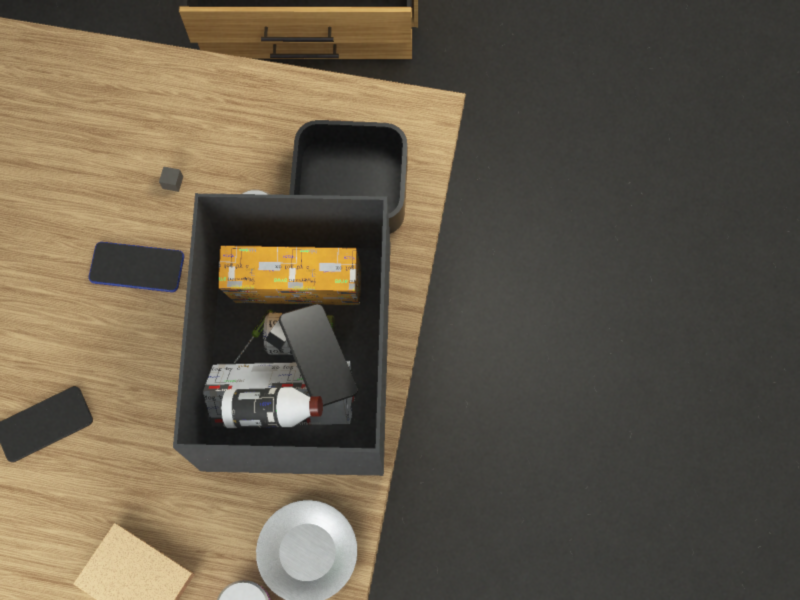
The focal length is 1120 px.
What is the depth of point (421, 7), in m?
2.78
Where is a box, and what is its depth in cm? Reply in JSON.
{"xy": [132, 570], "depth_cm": 175.6}
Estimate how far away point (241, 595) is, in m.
1.74
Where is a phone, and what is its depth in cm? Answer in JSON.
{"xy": [44, 424], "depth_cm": 185.0}
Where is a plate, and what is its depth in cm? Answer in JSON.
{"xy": [306, 551], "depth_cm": 178.5}
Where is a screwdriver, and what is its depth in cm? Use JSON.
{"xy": [256, 332], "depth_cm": 188.5}
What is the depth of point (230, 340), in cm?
189.4
